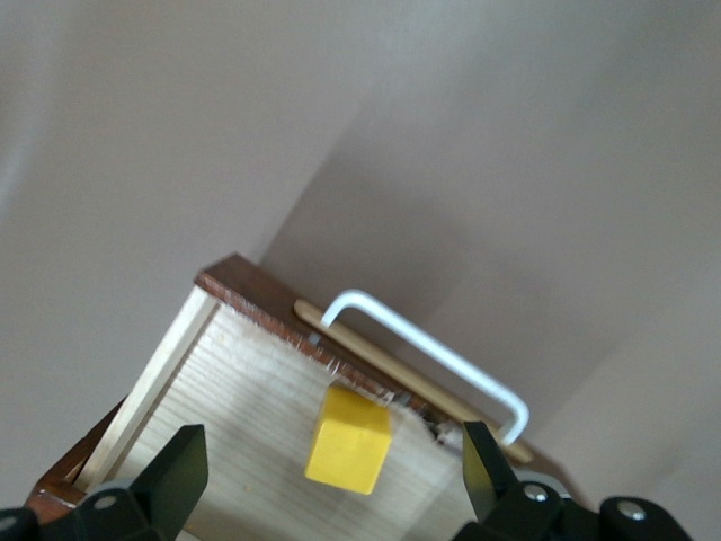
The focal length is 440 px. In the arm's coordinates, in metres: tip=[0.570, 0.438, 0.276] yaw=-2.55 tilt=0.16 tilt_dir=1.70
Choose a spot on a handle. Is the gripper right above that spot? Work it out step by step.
Handle: at (356, 299)
Going straight down, the gripper lands at: (359, 309)
Error right in the image ~ -0.001 m
Error up in the image ~ 0.007 m
Image right, in the arm's axes = (cos(yaw), sin(yaw)) = (cos(-2.55), sin(-2.55)) = (-0.830, -0.558)
Image up, in the arm's axes = (-sin(yaw), cos(yaw)) = (0.558, -0.830)
Move = error right * image right + error up * image up = -0.001 * (-0.830, -0.558) + 0.007 * (0.558, -0.830) = (0.005, -0.005) m
Goal = tip + move = (0.570, 0.438) + (0.005, -0.005) = (0.575, 0.433) m
Length of the move = sqrt(0.005**2 + (-0.005)**2) = 0.007 m
Lined up (within 0.02 m)? 0.007 < 0.02, so yes
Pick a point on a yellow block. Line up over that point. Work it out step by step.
Yellow block: at (352, 440)
Going straight down, the gripper lands at: (359, 309)
Error right in the image ~ -0.004 m
Error up in the image ~ -0.085 m
Image right, in the arm's axes = (cos(yaw), sin(yaw)) = (cos(-2.55), sin(-2.55)) = (-0.830, -0.558)
Image up, in the arm's axes = (-sin(yaw), cos(yaw)) = (0.558, -0.830)
Move = error right * image right + error up * image up = -0.004 * (-0.830, -0.558) + (-0.085) * (0.558, -0.830) = (-0.044, 0.073) m
Goal = tip + move = (0.570, 0.438) + (-0.044, 0.073) = (0.526, 0.511) m
Length of the move = sqrt((-0.044)**2 + 0.073**2) = 0.085 m
Lined up to begin with (within 0.02 m)? 0.085 >= 0.02, so no
